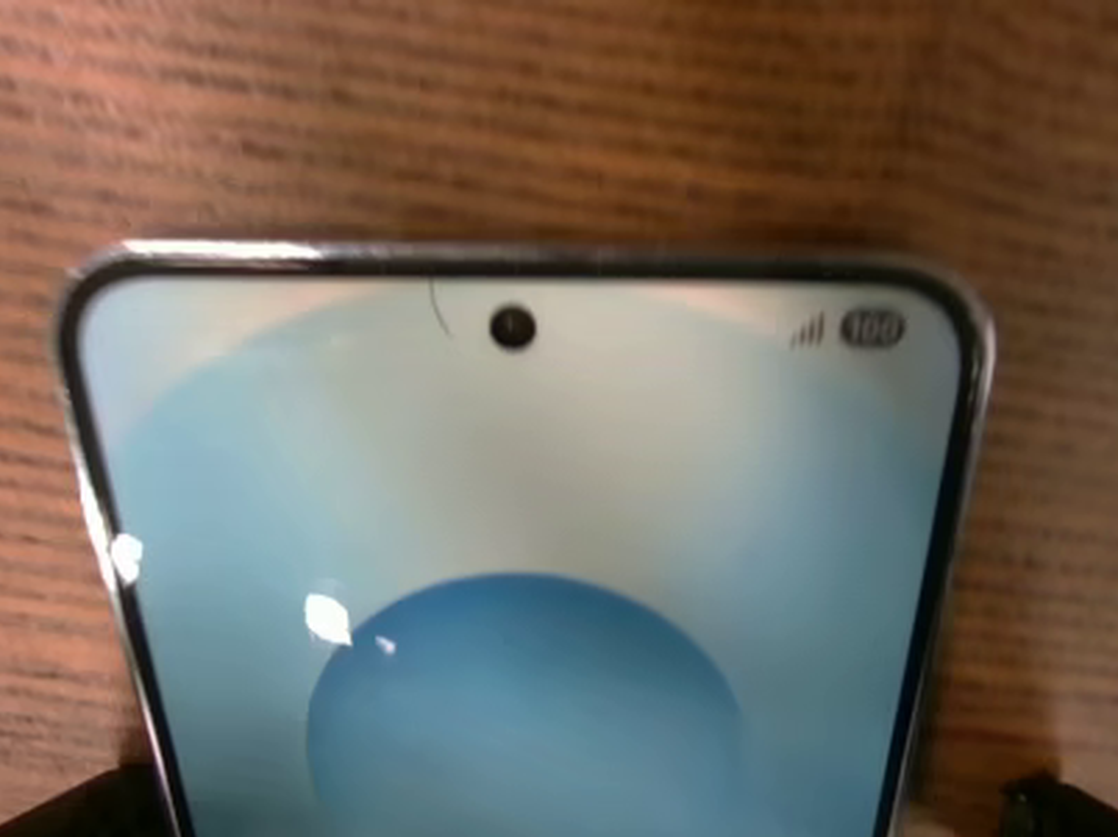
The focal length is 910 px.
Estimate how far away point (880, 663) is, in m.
0.08
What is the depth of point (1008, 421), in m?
0.08
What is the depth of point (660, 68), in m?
0.07
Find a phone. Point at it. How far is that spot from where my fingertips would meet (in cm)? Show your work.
Where the fingertips would meet: pixel (591, 823), depth ≈ 9.5 cm
Phone: pixel (521, 496), depth ≈ 7.6 cm
Ahead = object depth - fingertip depth = 7.6 - 9.5 = -1.9 cm
Right of the fingertips ≈ -0.6 cm
Down from the fingertips ≈ -3.4 cm
Distance = √(ahead² + right² + down²) = √((-1.9)² + (-0.6)² + (-3.4)²) = 3.9 cm
